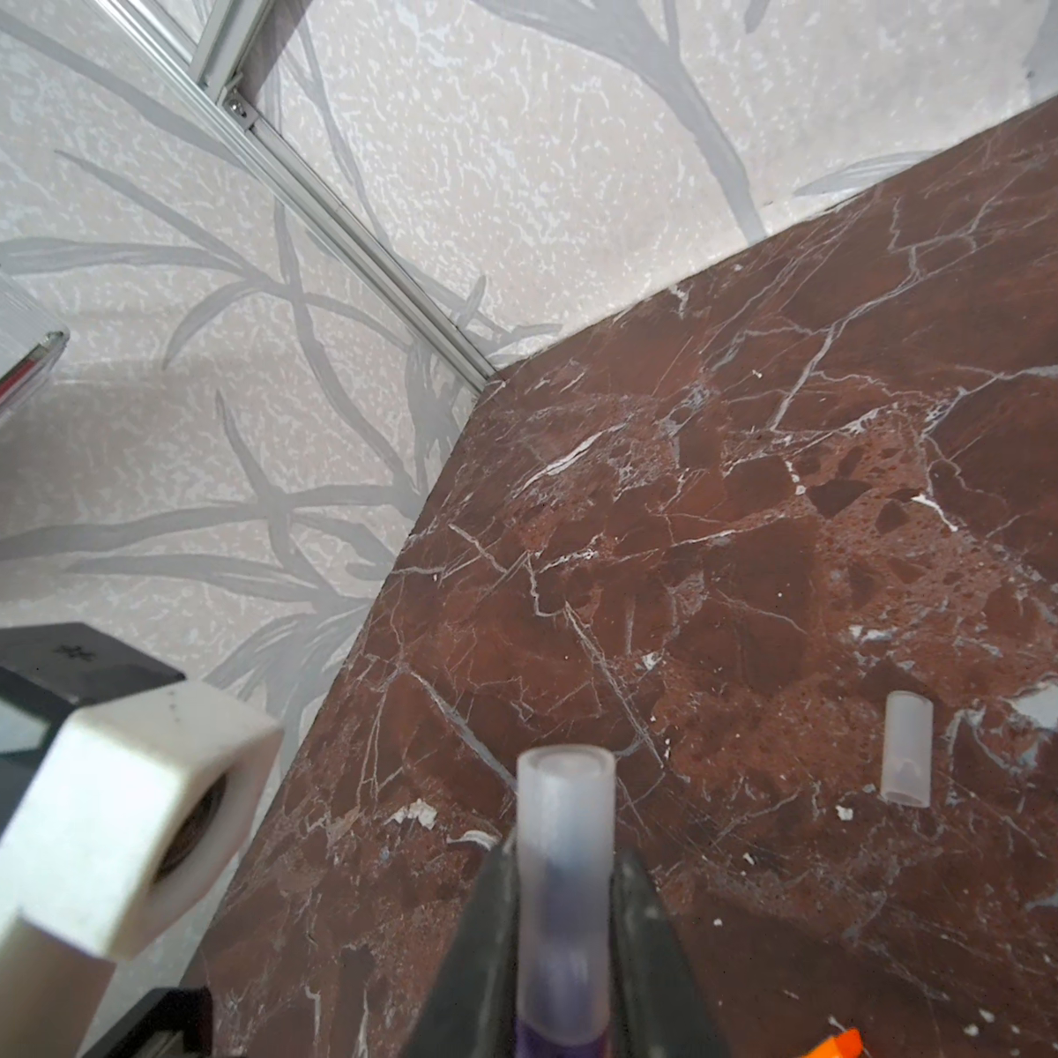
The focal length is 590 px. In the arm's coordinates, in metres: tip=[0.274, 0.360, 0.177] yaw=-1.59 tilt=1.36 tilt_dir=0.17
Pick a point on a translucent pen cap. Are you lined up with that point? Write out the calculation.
Translucent pen cap: at (562, 839)
Spot straight below the gripper: (921, 1043)
Error right in the picture ~ 0.009 m, ignoring height (the point only appears left of the landing spot because of the viewpoint)
Error up in the picture ~ -0.001 m
Picture right, in the arm's axes = (cos(yaw), sin(yaw)) = (cos(-1.59), sin(-1.59)) = (-0.019, -1.000)
Picture up, in the arm's axes = (-sin(yaw), cos(yaw)) = (1.000, -0.019)
Move = error right * picture right + error up * picture up = 0.009 * (-0.019, -1.000) + (-0.001) * (1.000, -0.019) = (-0.001, -0.009) m
Goal = tip + move = (0.274, 0.360) + (-0.001, -0.009) = (0.273, 0.351) m
Distance to move = sqrt((-0.001)**2 + (-0.009)**2) = 0.009 m
Lined up (within 0.02 m)? 0.009 < 0.02, so yes
